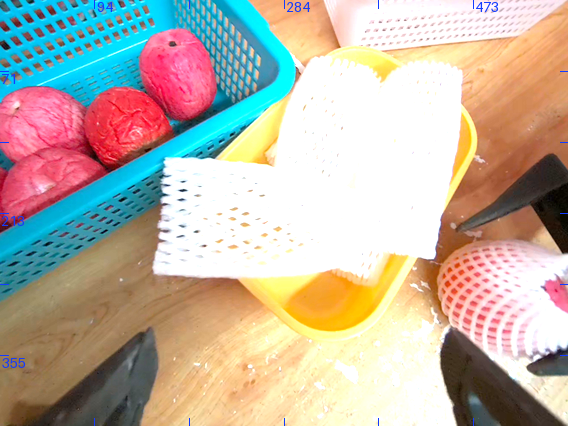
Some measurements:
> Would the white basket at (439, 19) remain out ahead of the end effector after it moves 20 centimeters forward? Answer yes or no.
Yes
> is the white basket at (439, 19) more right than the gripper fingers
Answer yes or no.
Yes
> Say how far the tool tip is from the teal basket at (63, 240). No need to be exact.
Approx. 21 centimeters
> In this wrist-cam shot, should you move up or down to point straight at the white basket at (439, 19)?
Up
